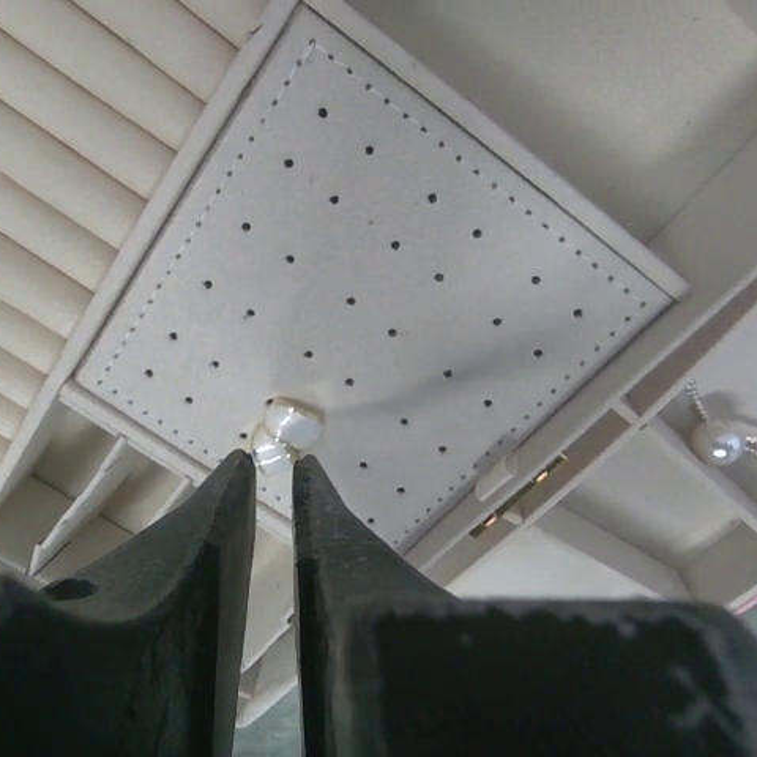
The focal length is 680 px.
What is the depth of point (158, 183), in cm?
15.2
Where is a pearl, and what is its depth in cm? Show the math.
Pixel: (715, 440)
Edges: (699, 425), (736, 461)
Size in pixels = √((736 − 699)² + (461 − 425)²) = 52 px
Real size ≈ 1.6 cm
Depth = focal length × real size ÷ size in pixels = 680 × 1.6 ÷ 52 = 20.9 cm
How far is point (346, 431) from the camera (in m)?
0.17
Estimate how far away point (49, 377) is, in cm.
16.8
